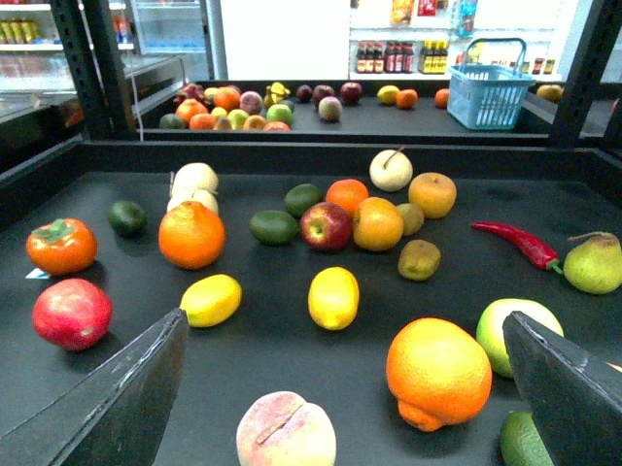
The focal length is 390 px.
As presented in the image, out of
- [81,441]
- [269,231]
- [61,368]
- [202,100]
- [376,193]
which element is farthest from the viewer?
[202,100]

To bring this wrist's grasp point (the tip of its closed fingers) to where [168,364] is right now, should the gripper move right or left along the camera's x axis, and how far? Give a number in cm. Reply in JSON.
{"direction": "left", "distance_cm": 4.0}

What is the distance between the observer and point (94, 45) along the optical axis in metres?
1.199

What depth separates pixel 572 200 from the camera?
2.709 ft

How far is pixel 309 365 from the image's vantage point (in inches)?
17.89

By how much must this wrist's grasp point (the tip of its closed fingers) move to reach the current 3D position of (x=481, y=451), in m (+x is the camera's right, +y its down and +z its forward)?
(0.150, 0.176, 0.254)

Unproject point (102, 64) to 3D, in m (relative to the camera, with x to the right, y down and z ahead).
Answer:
(-0.666, -0.554, 1.223)

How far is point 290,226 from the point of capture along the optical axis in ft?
2.172

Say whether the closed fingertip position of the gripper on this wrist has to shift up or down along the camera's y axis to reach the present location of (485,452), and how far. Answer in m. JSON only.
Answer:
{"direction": "down", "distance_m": 0.176}

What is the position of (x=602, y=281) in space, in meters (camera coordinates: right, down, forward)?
(0.410, 0.061, 0.540)

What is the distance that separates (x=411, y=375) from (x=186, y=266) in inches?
15.12

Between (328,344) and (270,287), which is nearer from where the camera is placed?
(328,344)

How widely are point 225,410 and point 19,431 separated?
37.5cm

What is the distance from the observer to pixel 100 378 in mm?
72

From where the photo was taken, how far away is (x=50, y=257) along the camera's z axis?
1.843 ft

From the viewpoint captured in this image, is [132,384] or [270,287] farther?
[270,287]

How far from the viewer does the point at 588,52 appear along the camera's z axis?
117.4 centimetres

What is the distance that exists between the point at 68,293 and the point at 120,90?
105.2 cm

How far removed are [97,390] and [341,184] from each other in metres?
0.680

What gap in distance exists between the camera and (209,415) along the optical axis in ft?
1.296

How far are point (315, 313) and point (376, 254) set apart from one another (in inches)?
8.05

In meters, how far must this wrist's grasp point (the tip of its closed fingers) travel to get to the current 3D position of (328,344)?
0.398

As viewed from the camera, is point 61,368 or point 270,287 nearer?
point 61,368

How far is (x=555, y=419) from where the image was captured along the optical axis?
8.2cm

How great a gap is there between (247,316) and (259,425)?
0.223 m

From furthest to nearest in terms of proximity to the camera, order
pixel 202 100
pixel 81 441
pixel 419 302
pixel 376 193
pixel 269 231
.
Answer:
pixel 202 100, pixel 376 193, pixel 269 231, pixel 419 302, pixel 81 441

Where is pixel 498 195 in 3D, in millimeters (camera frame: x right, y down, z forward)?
(407, -92, 840)
